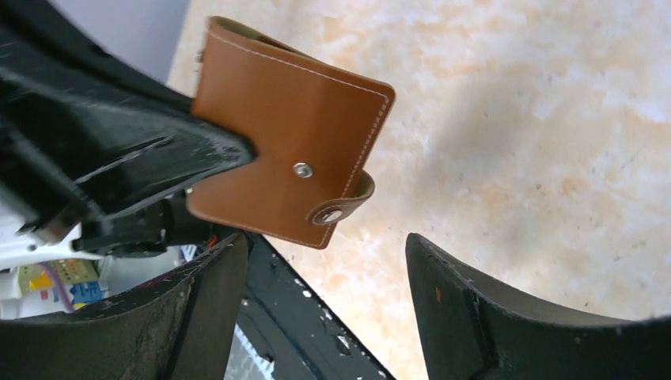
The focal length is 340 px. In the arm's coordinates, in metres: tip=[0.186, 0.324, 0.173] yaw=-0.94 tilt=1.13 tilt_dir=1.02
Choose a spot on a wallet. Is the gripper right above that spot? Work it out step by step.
Wallet: pixel (308, 110)
Going straight down, the gripper lands at: (453, 237)
Error right in the picture: about 0.005 m, ignoring height (the point only appears left of the landing spot because of the viewpoint)
Error up in the picture: about 0.052 m
Picture right, in the arm's axes = (cos(yaw), sin(yaw)) = (cos(-0.94), sin(-0.94)) = (0.590, -0.808)
Picture up, in the arm's axes = (-sin(yaw), cos(yaw)) = (0.808, 0.590)
Move = error right * picture right + error up * picture up = 0.005 * (0.590, -0.808) + 0.052 * (0.808, 0.590) = (0.045, 0.027) m
New position = tip + move = (0.186, 0.324) + (0.045, 0.027) = (0.231, 0.351) m
Distance to move = sqrt(0.045^2 + 0.027^2) = 0.052 m
Lined up (within 0.02 m)? 0.052 >= 0.02, so no
